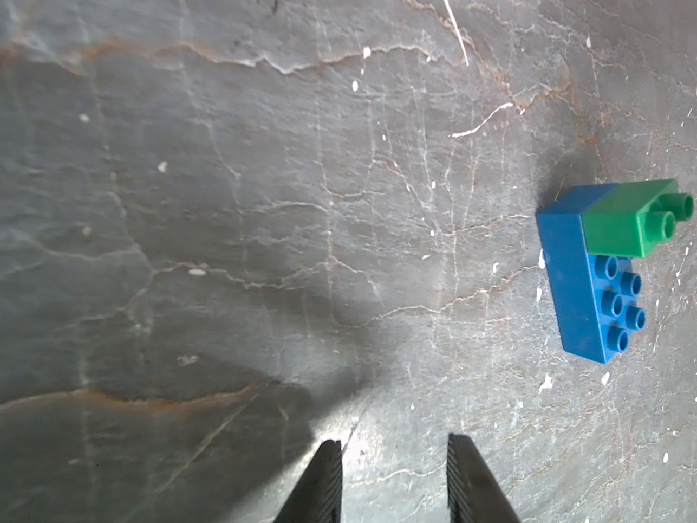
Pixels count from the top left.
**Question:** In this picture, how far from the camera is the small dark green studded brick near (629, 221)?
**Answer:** 10.9 cm.

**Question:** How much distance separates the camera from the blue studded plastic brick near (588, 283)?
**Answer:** 13.0 cm.

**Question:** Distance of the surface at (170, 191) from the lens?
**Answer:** 8.5 cm.

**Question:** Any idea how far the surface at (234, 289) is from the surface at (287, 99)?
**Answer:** 4.6 cm.

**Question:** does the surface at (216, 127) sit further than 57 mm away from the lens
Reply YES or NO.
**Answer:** YES.

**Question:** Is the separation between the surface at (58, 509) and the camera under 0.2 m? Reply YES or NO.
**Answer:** YES.

